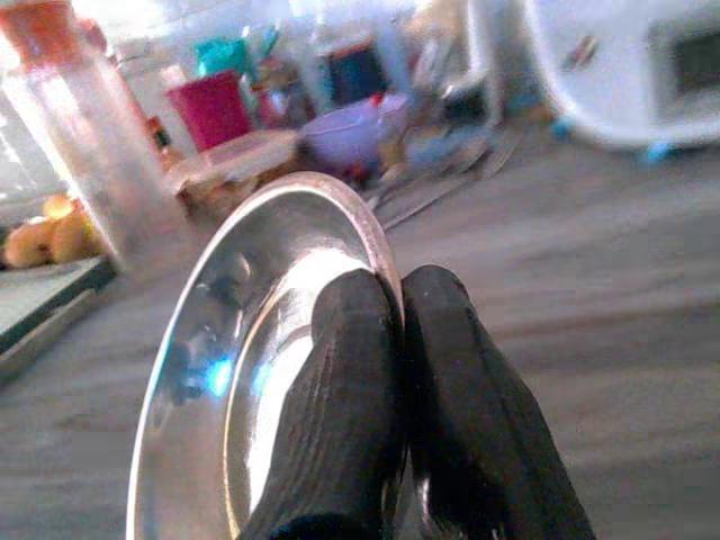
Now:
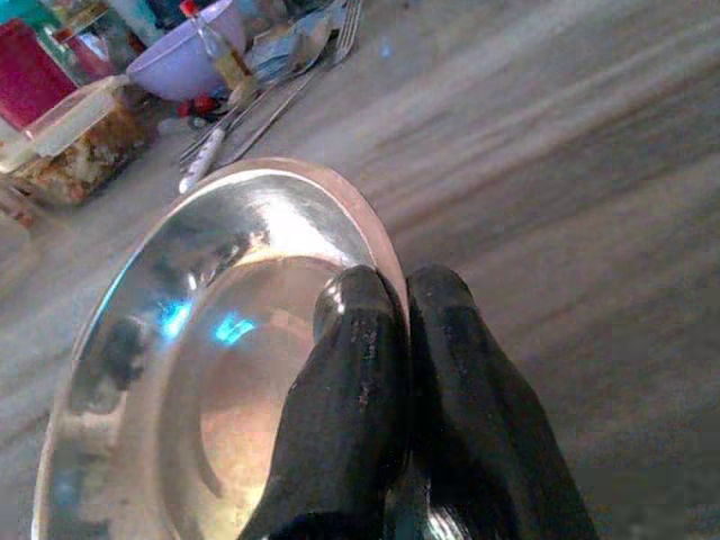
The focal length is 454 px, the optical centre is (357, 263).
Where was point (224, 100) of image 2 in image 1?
[379, 175]
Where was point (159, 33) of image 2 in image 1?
[331, 105]
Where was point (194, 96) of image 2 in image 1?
[351, 163]
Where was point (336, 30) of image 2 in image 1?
[490, 151]
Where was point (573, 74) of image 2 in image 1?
[704, 254]
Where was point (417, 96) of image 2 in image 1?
[562, 228]
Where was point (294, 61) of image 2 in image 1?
[447, 162]
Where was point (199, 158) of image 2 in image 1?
hidden
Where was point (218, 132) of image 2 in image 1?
[374, 202]
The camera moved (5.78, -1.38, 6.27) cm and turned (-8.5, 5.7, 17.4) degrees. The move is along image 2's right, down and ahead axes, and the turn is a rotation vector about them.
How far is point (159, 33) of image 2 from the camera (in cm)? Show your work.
Match in image 1: (331, 105)
Lens distortion: small
Without the rotation = (331, 105) rotated by (8.5, -5.7, -17.4) degrees = (222, 46)
Parallax in x = 222 - 159 = 63 px
Pixels from centre = 222 - 357 = -135 px
Depth = (focal length * move right - pixels from centre * move ahead) / parallax = (454 * 5.78 - (-135) * 6.27) / 63 = (2624.12 - (-846.45)) / 63 = 3470.57 / 63 = 55.1 cm
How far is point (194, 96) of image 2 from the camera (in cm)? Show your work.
Match in image 1: (351, 163)
Lens distortion: small
Without the rotation = (351, 163) rotated by (8.5, -5.7, -17.4) degrees = (263, 103)
Parallax in x = 263 - 194 = 69 px
Pixels from centre = 263 - 357 = -94 px
Depth = (focal length * move right - pixels from centre * move ahead) / parallax = (454 * 5.78 - (-94) * 6.27) / 69 = (2624.12 - (-589.38)) / 69 = 3213.5 / 69 = 46.6 cm
